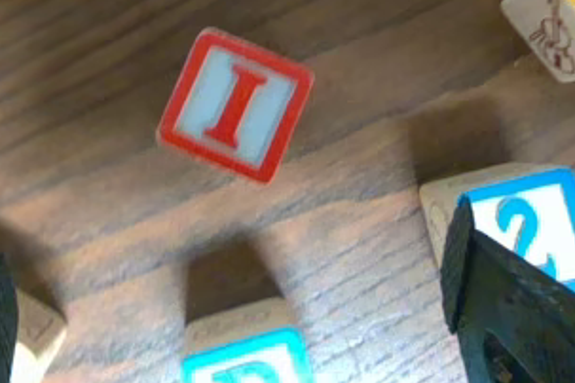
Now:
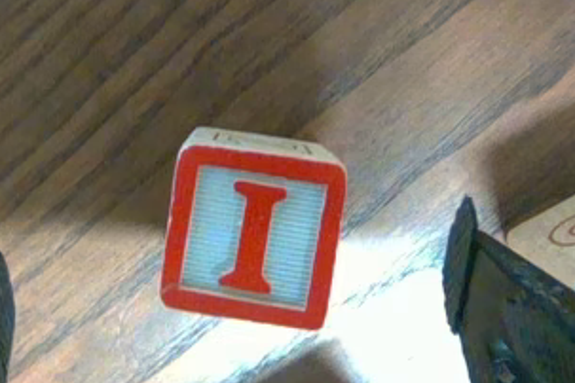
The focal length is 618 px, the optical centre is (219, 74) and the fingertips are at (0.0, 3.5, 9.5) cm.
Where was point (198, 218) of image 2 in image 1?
[200, 83]
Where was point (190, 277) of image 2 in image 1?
[183, 124]
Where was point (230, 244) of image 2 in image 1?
[218, 107]
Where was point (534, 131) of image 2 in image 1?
[456, 115]
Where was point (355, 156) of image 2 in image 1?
[321, 97]
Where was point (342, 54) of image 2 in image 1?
[330, 22]
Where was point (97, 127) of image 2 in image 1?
[133, 29]
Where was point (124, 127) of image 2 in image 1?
[153, 34]
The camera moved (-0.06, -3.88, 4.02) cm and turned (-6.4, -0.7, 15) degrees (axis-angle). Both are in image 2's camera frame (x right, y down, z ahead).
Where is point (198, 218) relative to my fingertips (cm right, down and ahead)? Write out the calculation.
Same point in image 1: (200, 83)
Lens distortion: small
Corrected for the turn = (200, 83) rotated by (6.4, 0.7, -15) degrees = (201, 18)
Parallax in y = 18 - 218 = -200 px
Pixels from centre = 18 - 74 = -56 px
Depth = (focal length * move down - pixels from centre * move ahead) / parallax = (618 * (-3.88) - (-56) * 4.02) / (-200) = (-2397.84 - (-225.12)) / (-200) = -2172.72 / (-200) = 10.9 cm
Right of the camera = (x - centre x) * depth / focal length = (198 - 219) * 10.9 / 618 = -0.4 cm
Down from the camera = (y - centre y) * depth / focal length = (218 - 74) * 10.9 / 618 = 2.5 cm
From the fingertips = (right, down, depth) - fingertips = (-0.4, 2.5, 10.9) - (0.0, 3.5, 9.5) = (-0.4, -1.0, 1.4) cm
Between the fingers? no
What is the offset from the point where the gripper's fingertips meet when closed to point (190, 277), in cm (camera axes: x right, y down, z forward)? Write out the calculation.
Same point in image 1: (183, 124)
Lens distortion: small
Corrected for the turn = (183, 124) rotated by (6.4, 0.7, -15) degrees = (196, 62)
Parallax in y = 62 - 277 = -215 px
Pixels from centre = 62 - 74 = -12 px
Depth = (focal length * move down - pixels from centre * move ahead) / parallax = (618 * (-3.88) - (-12) * 4.02) / (-215) = (-2397.84 - (-48.24)) / (-215) = -2349.6 / (-215) = 10.9 cm
Right of the camera = (x - centre x) * depth / focal length = (190 - 219) * 10.9 / 618 = -0.5 cm
Down from the camera = (y - centre y) * depth / focal length = (277 - 74) * 10.9 / 618 = 3.6 cm
From the fingertips = (right, down, depth) - fingertips = (-0.5, 3.6, 10.9) - (0.0, 3.5, 9.5) = (-0.5, 0.1, 1.4) cm
Between the fingers? maybe
